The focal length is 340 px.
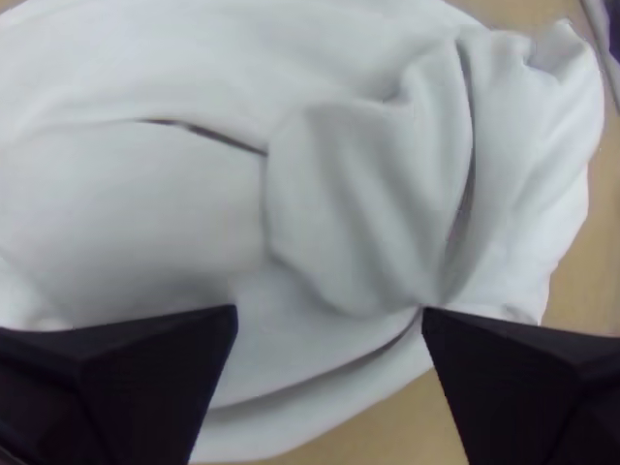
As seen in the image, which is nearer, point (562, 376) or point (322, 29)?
point (562, 376)

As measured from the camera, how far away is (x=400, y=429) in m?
0.209

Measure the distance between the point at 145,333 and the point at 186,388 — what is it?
0.024 m

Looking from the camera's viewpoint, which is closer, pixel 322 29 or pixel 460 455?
pixel 322 29

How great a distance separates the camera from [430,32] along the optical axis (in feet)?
0.545

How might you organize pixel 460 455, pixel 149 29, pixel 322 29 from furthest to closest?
pixel 460 455 > pixel 322 29 > pixel 149 29

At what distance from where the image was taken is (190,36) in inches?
5.10

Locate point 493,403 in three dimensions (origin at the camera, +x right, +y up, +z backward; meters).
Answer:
(0.045, -0.043, -0.066)

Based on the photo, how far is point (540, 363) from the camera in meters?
0.051

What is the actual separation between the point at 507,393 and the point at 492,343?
13 millimetres

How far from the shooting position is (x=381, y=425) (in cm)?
20.2

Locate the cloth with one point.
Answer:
(148,205)

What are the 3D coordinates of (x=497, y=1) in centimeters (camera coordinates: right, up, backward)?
(16.7, 21.1, -21.4)

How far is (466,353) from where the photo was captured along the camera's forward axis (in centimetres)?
8.2

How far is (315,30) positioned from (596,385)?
0.179m

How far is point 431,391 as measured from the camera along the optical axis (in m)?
0.214

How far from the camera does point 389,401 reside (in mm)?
201

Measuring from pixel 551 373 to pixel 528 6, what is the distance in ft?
1.204
